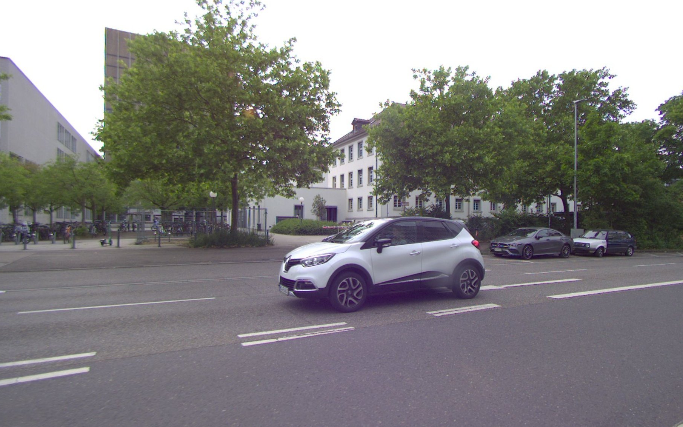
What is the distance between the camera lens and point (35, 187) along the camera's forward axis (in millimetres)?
27590

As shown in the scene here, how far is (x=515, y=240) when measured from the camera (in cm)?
1687

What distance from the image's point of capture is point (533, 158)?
95.3ft

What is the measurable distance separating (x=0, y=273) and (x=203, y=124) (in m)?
7.90

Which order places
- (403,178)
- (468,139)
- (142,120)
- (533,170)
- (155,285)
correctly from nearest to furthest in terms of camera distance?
1. (155,285)
2. (142,120)
3. (468,139)
4. (403,178)
5. (533,170)

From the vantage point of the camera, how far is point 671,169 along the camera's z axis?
112ft

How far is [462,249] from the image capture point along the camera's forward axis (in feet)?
23.7

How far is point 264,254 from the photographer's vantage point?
15.4 meters

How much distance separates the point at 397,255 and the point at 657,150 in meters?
39.1

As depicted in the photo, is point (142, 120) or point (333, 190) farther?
point (333, 190)

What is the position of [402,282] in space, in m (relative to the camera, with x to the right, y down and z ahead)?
(1.07, 1.17, 6.51)

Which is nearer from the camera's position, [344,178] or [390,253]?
[390,253]

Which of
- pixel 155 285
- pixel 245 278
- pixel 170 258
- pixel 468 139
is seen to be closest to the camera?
pixel 155 285

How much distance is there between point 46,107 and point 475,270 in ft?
238

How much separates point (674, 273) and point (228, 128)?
16.9 metres

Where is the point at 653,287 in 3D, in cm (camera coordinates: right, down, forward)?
(682, 156, 796)

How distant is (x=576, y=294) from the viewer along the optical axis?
7.24m

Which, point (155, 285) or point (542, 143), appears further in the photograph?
point (542, 143)

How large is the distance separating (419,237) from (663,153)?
38.6 meters

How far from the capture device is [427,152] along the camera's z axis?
68.9 feet

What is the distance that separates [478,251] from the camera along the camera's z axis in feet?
24.1

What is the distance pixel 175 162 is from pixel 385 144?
14.1 meters

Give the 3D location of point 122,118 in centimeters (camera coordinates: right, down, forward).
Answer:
(-1005, -416, 1731)
